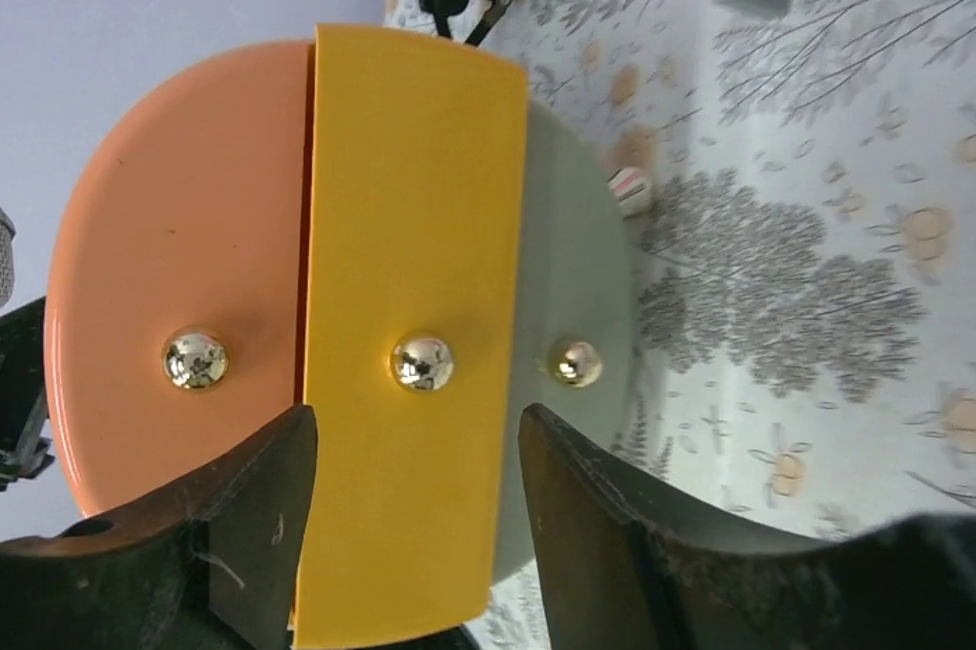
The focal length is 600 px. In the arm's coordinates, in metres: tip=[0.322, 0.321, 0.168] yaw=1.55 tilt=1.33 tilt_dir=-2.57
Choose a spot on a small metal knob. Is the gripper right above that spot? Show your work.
Small metal knob: at (195, 354)
Spot straight below the gripper: (838, 400)
Offset right in the image ~ -0.064 m
Offset up in the image ~ 0.017 m
Image right, in the arm's axes = (cos(yaw), sin(yaw)) = (cos(1.55), sin(1.55)) = (0.021, 1.000)
Image up, in the arm's axes = (-sin(yaw), cos(yaw)) = (-1.000, 0.021)
Move = offset right * image right + offset up * image up = -0.064 * (0.021, 1.000) + 0.017 * (-1.000, 0.021) = (-0.018, -0.064) m
Target = tip + move = (0.322, 0.321) + (-0.018, -0.064) = (0.304, 0.257) m
Length of the move = sqrt((-0.018)**2 + (-0.064)**2) = 0.066 m
Lined up (within 0.02 m)? 0.066 >= 0.02, so no
